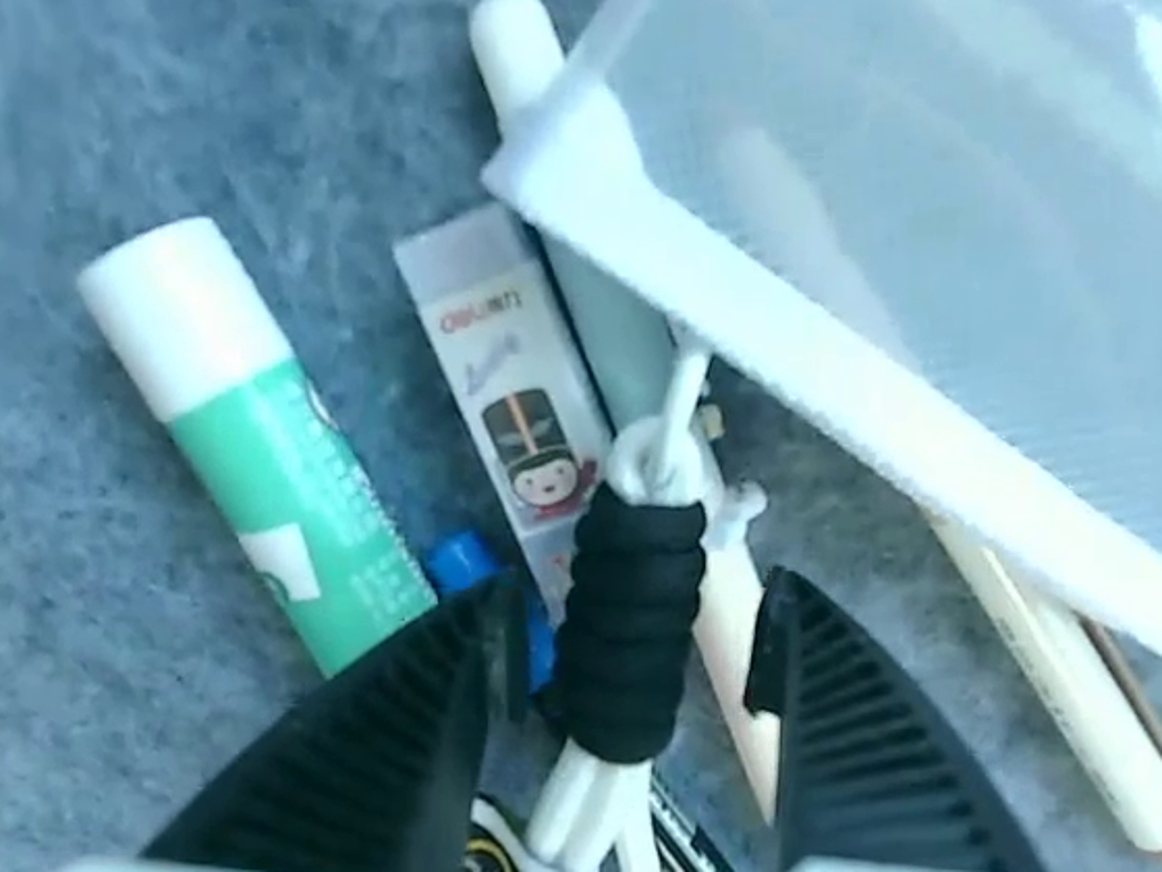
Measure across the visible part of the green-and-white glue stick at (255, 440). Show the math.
Physical span ≈ 1.8 cm
Opposite edges: (198, 476), (320, 401)
Span in pixels = sqrt((320 - 198)^2 + (476 - 401)^2) = 143 px
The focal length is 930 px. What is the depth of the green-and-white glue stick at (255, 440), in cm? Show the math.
Depth = focal length * physical span / span in pixels = 930 * 1.8 / 143 = 11.7 cm
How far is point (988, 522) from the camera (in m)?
0.106
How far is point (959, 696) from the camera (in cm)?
14.7
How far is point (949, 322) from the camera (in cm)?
13.3
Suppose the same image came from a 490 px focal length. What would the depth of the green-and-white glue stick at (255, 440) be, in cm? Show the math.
Depth = focal length * physical span / span in pixels = 490 * 1.8 / 143 = 6.2 cm
